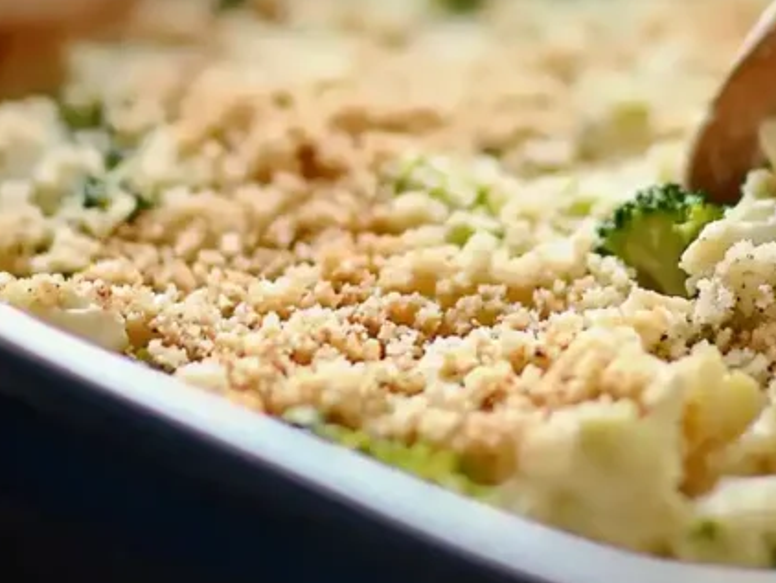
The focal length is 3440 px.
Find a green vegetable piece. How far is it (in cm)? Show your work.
Location: (396, 455)
Edges: (285, 414), (490, 488)
Size in the image = √((490 - 285)² + (488 - 414)²) = 218 px
Real size ≈ 3.2 cm
Distance = focal length · real size / size in the image = 3440 · 3.2 / 218 = 50.5 cm
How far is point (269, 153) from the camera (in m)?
0.60
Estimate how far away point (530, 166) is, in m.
0.61
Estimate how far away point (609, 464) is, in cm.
49.2
